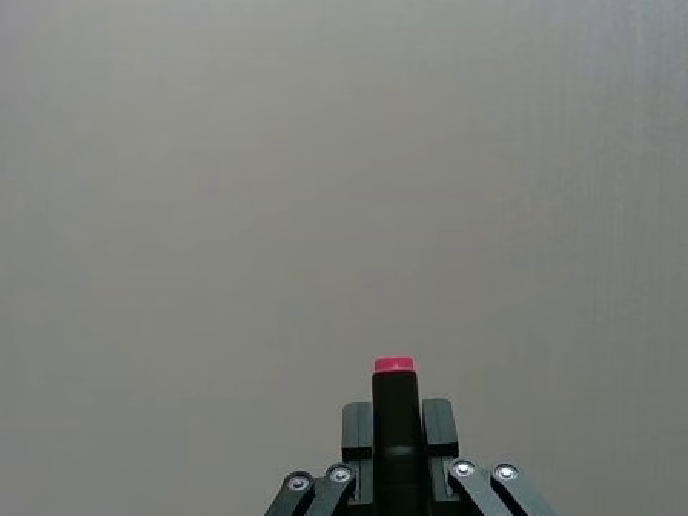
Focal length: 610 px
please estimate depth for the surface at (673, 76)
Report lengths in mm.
~222 millimeters
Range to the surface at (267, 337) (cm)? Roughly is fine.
~31 centimeters
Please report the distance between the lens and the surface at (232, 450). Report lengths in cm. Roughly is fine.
~31 centimeters
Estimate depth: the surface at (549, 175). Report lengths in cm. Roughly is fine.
~24 centimeters
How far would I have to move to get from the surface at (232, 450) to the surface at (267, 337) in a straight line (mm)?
~60 millimeters
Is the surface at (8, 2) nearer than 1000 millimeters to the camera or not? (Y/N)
Y
